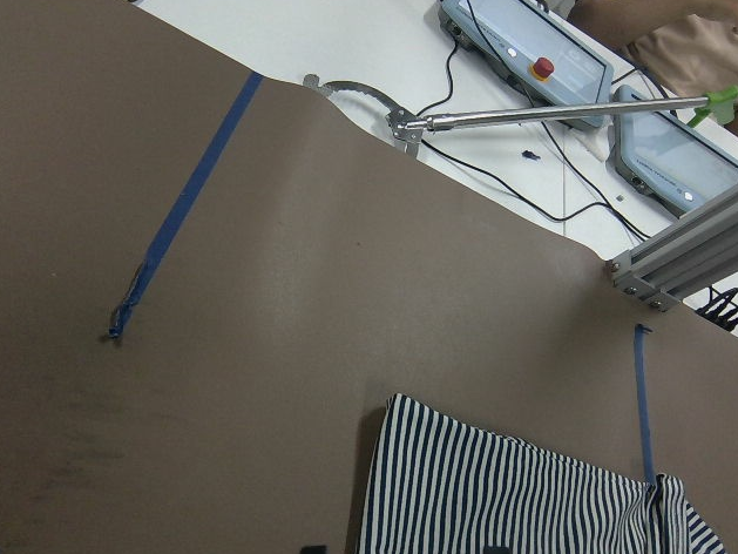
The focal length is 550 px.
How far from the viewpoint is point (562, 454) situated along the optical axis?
394 millimetres

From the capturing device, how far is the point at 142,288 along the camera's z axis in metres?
0.315

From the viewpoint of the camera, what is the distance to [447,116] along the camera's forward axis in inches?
25.87

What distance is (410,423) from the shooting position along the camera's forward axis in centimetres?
34.1

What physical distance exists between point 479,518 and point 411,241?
0.665 ft

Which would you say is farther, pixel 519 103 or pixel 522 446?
pixel 519 103

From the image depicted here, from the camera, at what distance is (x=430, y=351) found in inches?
15.18

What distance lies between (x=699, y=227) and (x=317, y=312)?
1.055 ft

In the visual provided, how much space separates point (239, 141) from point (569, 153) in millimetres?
570

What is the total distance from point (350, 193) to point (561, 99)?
1.705ft

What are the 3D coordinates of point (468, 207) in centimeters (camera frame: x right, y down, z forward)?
(8.7, -6.1, 47.8)

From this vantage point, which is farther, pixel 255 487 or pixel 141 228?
pixel 141 228

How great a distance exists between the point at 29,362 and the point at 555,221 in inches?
24.28

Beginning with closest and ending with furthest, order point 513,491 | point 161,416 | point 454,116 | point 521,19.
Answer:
point 161,416 → point 513,491 → point 454,116 → point 521,19

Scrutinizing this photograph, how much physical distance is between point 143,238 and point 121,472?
0.446 feet

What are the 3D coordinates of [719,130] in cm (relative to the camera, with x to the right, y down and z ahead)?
(68.7, -28.6, 106.8)

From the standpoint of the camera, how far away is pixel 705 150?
960mm

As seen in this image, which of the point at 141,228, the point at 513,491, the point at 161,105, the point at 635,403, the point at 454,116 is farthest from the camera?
the point at 454,116

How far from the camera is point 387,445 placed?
0.332 m

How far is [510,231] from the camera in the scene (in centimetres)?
48.8

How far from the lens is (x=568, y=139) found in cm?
82.3

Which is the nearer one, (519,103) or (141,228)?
(141,228)

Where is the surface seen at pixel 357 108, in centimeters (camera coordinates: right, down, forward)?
(-1.4, -19.7, 64.0)
